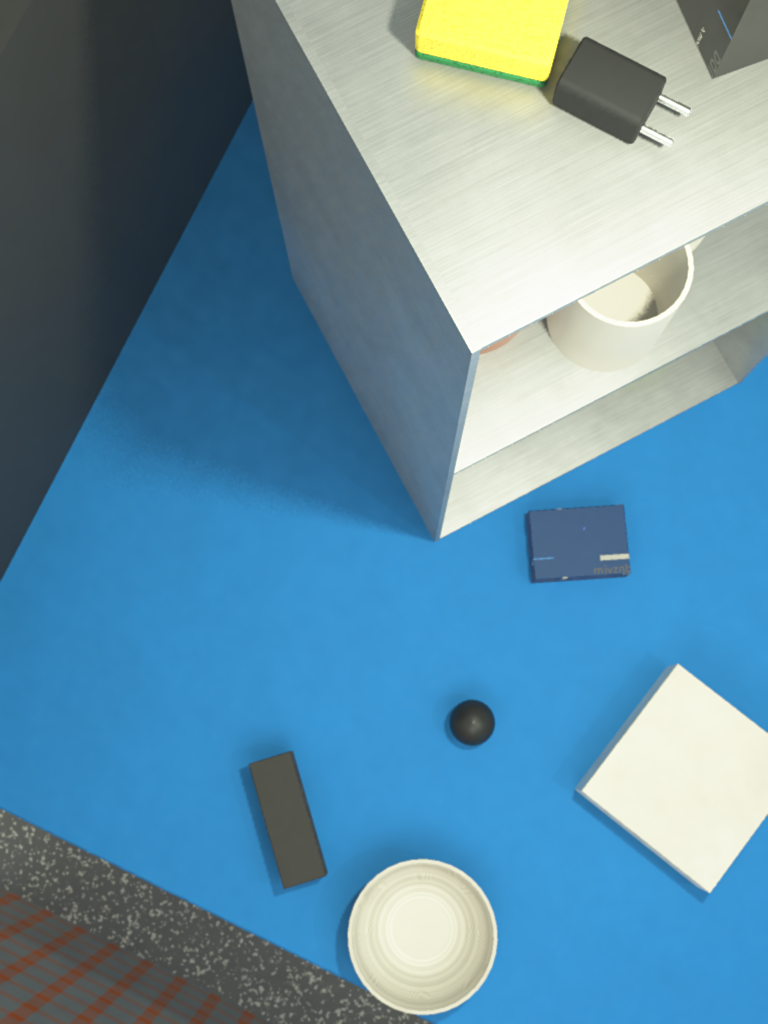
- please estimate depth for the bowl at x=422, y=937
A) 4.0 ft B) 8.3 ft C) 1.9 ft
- A) 4.0 ft
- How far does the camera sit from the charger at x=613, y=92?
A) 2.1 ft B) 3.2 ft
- A) 2.1 ft
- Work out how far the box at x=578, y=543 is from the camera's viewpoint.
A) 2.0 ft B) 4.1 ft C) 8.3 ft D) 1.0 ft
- B) 4.1 ft
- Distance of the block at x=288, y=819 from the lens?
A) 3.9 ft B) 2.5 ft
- A) 3.9 ft
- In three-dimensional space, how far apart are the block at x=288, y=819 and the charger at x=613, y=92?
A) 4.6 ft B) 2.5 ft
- B) 2.5 ft
